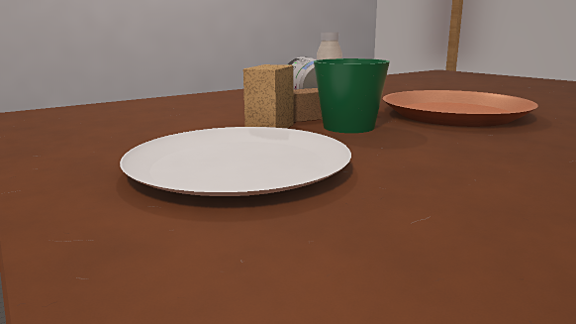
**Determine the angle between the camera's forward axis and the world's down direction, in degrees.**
Around 73°

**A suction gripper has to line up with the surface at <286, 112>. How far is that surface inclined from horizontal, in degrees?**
Around 90°

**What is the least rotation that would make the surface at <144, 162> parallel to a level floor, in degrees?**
Around 22°

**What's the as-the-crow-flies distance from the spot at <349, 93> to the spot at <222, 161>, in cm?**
Around 17.9 centimetres

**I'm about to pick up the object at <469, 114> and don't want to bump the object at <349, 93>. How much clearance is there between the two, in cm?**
Around 3.8 centimetres

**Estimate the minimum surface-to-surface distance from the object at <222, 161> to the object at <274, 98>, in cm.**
Around 2.3 centimetres

